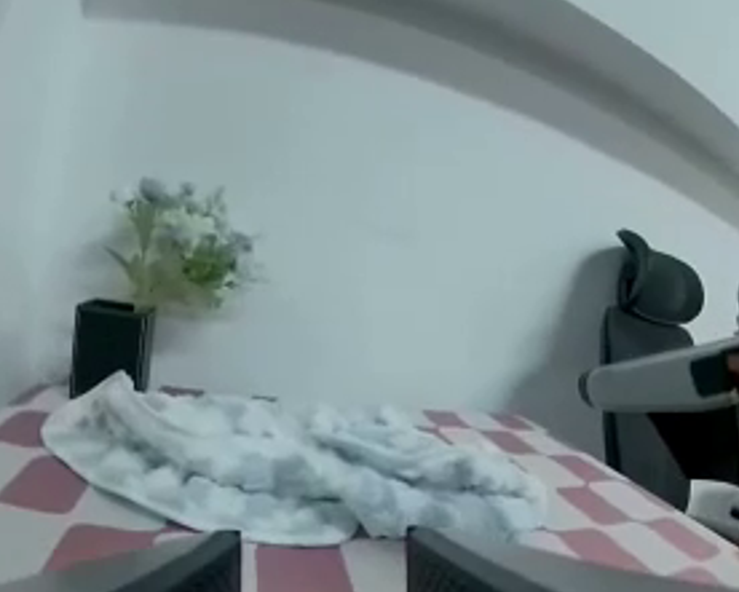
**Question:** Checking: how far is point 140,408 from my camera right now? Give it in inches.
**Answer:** 12.3 inches

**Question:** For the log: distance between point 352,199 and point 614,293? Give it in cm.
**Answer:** 62.9 centimetres

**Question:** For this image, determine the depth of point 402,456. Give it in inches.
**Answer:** 12.4 inches

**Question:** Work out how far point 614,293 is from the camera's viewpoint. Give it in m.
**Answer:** 0.851 metres

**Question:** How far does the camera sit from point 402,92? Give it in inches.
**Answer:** 26.5 inches

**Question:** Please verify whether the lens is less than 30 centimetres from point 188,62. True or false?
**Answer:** False

